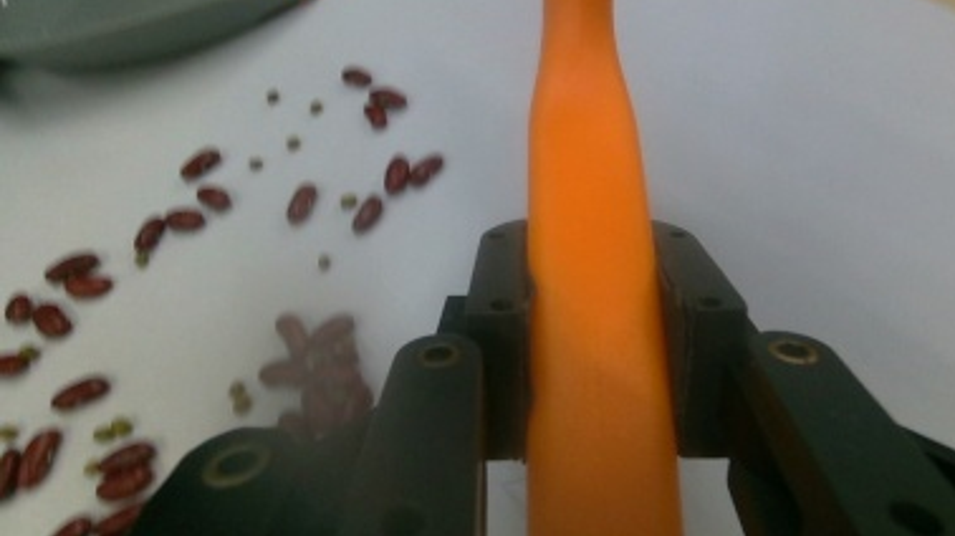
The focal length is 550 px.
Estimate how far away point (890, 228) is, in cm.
17.5
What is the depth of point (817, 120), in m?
0.200
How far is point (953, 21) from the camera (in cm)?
21.7
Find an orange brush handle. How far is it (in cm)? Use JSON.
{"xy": [600, 420], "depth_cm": 7.3}
